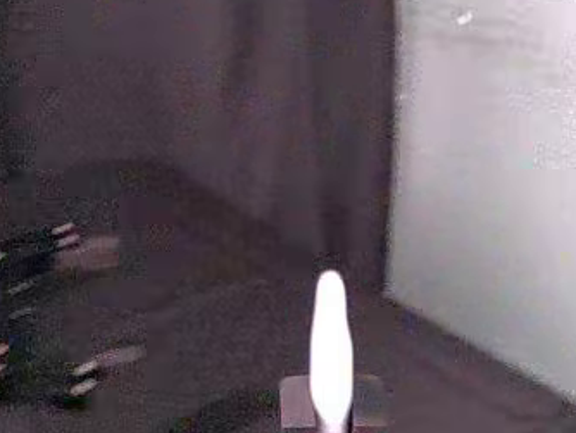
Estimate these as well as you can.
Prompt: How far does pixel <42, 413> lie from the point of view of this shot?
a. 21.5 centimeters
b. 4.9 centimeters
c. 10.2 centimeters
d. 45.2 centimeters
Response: d

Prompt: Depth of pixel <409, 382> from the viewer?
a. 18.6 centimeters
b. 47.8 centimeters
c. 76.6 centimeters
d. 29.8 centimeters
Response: b

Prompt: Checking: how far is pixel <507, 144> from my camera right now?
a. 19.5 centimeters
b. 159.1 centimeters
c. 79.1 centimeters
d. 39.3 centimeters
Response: c

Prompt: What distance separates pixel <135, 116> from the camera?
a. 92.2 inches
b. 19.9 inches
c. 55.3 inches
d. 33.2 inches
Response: d

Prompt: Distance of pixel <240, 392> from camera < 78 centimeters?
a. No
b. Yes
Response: b

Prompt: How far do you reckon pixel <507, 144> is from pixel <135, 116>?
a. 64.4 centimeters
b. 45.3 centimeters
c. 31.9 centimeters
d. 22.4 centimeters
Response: b

